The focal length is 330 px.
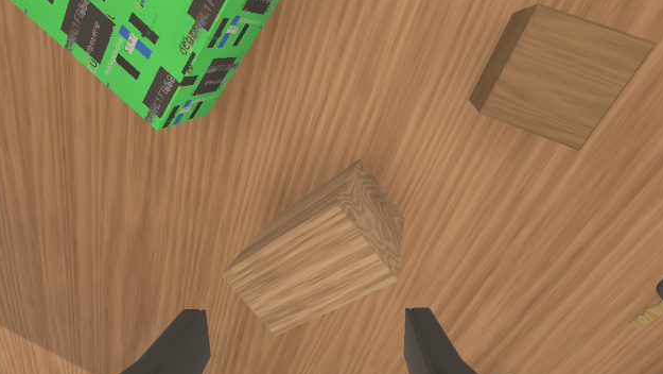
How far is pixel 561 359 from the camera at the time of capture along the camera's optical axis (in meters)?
0.22

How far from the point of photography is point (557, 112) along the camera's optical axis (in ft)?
0.43

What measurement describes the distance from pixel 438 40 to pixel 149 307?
0.32 meters

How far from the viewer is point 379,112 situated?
18.8 cm

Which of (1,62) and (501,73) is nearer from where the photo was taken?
(501,73)

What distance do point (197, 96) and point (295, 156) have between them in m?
0.07

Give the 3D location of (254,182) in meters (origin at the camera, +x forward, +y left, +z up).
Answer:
(0.227, 0.053, 0.003)

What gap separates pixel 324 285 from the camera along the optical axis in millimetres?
164

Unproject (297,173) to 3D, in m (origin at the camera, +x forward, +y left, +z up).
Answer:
(0.216, 0.022, 0.009)

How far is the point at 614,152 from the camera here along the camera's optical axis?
0.17 metres

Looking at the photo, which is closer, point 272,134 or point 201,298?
point 272,134

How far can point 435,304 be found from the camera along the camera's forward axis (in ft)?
0.75

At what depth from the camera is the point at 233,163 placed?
22.5 cm

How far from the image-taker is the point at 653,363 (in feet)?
0.67

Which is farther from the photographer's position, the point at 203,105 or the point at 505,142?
the point at 203,105

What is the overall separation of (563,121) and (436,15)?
78 millimetres

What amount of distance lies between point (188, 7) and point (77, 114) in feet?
0.53

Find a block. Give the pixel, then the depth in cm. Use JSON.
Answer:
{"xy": [320, 252], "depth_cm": 15.7}

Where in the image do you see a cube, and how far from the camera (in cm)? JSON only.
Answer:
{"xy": [557, 73], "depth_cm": 12.5}
